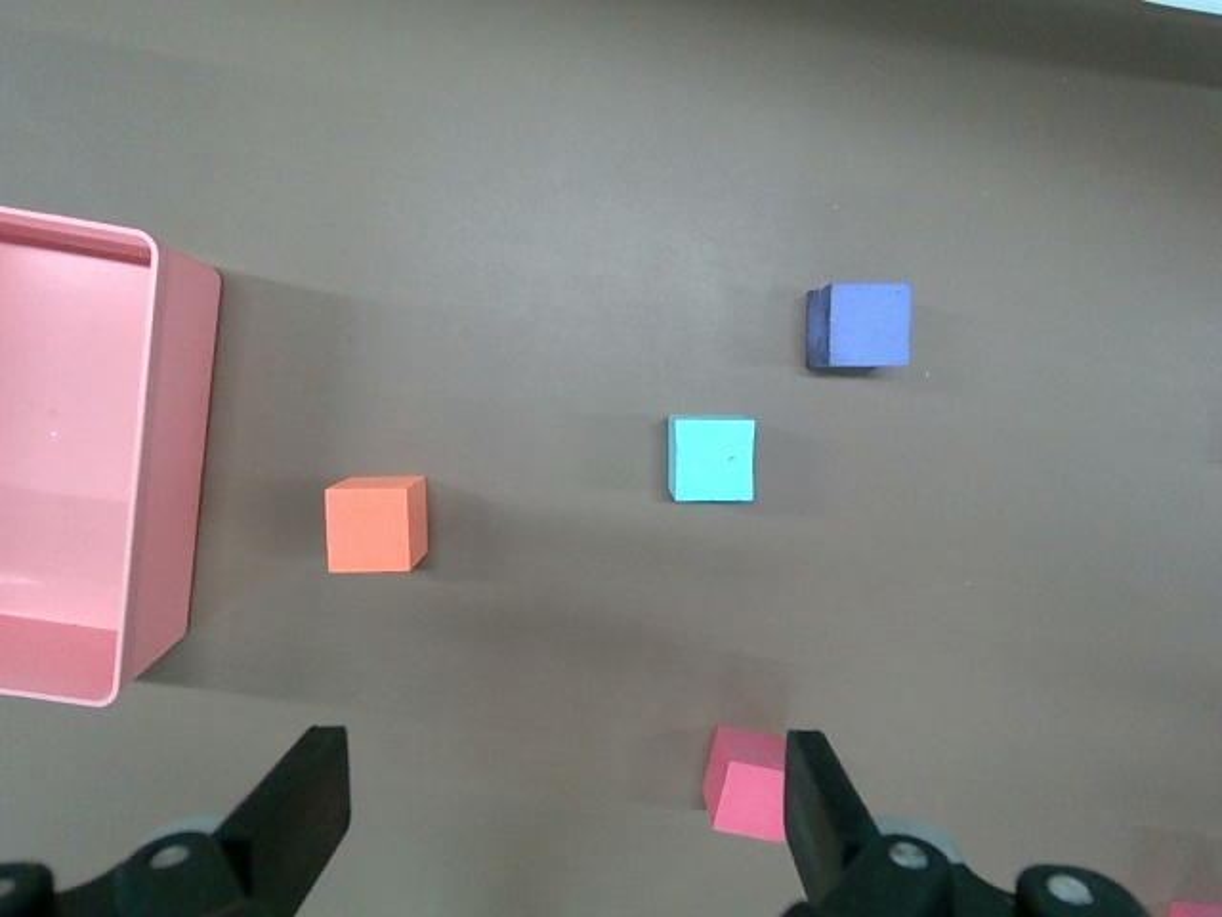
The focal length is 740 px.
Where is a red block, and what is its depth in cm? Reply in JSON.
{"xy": [757, 786], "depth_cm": 56.8}
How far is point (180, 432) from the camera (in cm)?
53.6
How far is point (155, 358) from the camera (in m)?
0.484
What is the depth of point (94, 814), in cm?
62.1
